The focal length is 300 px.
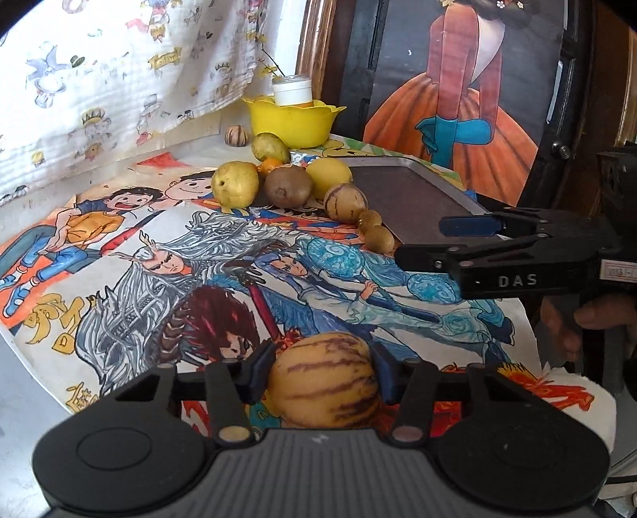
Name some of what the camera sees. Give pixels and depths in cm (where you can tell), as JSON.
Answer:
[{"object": "striped melon", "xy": [323, 380], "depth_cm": 11.2}, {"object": "drawn poster", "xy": [191, 263], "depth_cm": 22.6}, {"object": "counter", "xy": [24, 374]}]

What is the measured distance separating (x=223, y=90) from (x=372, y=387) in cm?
55.9

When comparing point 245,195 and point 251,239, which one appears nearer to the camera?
point 251,239

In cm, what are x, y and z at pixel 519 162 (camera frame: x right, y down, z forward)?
(67.7, -38.8, 78.1)

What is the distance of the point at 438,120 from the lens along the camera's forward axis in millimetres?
791

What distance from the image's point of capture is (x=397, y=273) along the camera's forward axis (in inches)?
10.20

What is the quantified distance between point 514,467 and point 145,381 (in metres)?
0.10

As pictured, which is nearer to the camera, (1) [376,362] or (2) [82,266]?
(1) [376,362]

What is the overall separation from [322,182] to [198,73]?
317 millimetres

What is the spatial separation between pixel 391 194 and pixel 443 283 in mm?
204

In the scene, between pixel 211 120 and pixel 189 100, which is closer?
pixel 189 100

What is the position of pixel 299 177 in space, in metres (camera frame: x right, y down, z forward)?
(-0.024, -0.111, 0.316)

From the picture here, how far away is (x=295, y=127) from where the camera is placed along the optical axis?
1.708ft

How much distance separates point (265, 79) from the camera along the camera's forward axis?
0.57 metres

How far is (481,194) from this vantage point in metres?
0.89

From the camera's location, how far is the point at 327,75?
73.2 centimetres

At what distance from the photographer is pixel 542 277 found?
0.12m

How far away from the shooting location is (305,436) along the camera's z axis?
2.21 inches
